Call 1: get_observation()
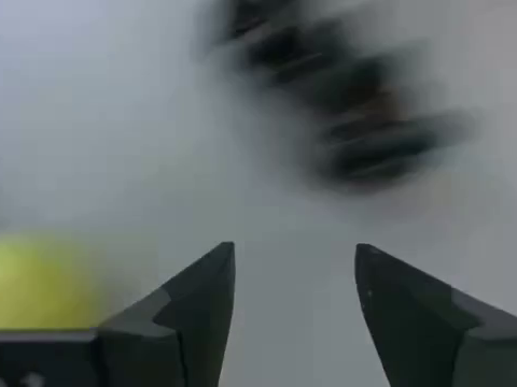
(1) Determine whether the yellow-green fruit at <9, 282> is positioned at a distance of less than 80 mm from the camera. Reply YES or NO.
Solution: NO
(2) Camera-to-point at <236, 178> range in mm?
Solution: roughly 192 mm
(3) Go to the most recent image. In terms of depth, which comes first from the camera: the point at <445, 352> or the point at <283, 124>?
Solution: the point at <445, 352>
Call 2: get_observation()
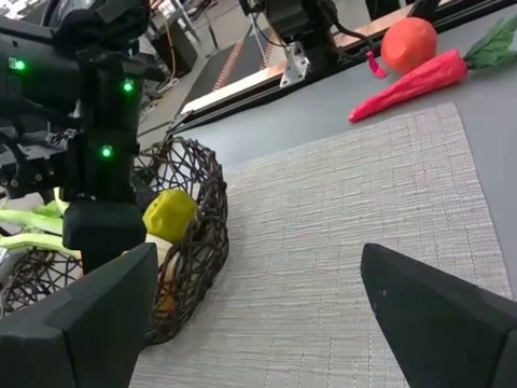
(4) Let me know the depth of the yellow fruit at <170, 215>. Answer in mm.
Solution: roughly 434 mm
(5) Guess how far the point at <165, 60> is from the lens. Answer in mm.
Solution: roughly 3950 mm
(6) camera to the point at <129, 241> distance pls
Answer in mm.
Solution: roughly 267 mm
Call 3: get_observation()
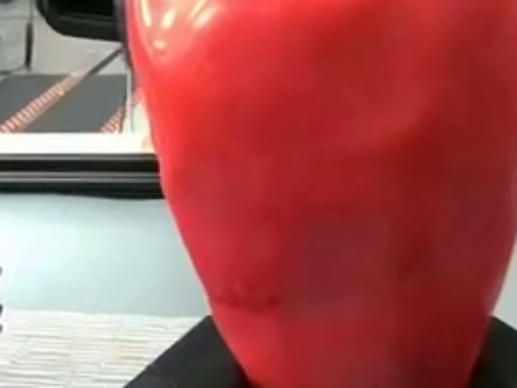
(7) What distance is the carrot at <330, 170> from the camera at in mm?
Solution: roughly 60 mm
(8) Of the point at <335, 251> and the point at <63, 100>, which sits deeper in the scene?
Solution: the point at <63, 100>
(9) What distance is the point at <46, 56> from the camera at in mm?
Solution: roughly 4285 mm
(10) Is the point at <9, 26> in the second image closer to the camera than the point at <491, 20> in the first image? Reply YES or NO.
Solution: NO
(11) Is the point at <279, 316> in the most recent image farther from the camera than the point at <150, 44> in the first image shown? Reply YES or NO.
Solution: NO
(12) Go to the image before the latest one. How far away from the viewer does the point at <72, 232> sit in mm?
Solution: roughly 243 mm
